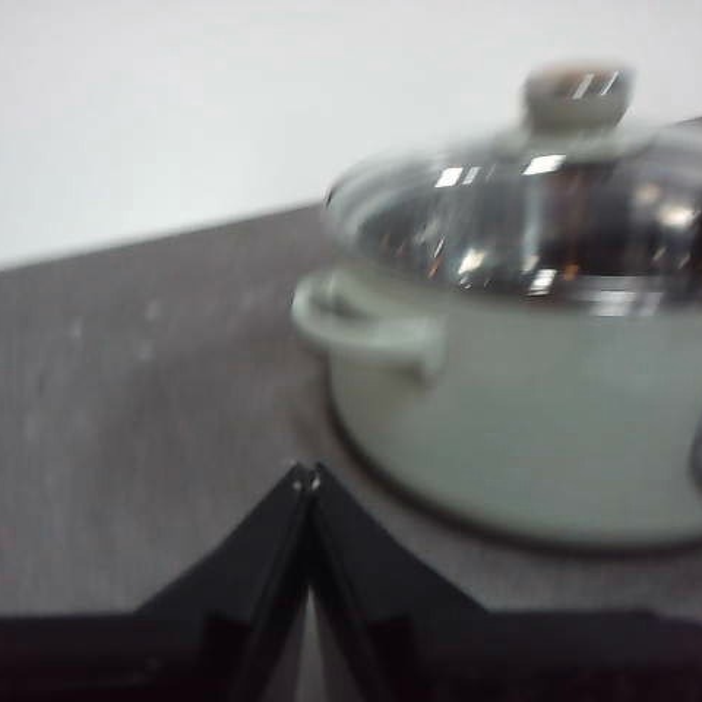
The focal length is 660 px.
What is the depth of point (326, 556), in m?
0.097
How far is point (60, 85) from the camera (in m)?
0.655
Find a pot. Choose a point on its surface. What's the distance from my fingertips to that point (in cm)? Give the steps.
Where the fingertips would meet: pixel (307, 485), depth ≈ 13.3 cm
Pot: pixel (538, 328), depth ≈ 23.6 cm
Ahead = object depth − fingertip depth = 23.6 − 13.3 = 10.3 cm
Right of the fingertips ≈ 8.2 cm
Down from the fingertips ≈ -3.5 cm
Total distance = √(ahead² + right² + down²) = √(10.3² + 8.2² + (-3.5)²) = 13.6 cm
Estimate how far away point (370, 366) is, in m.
0.295
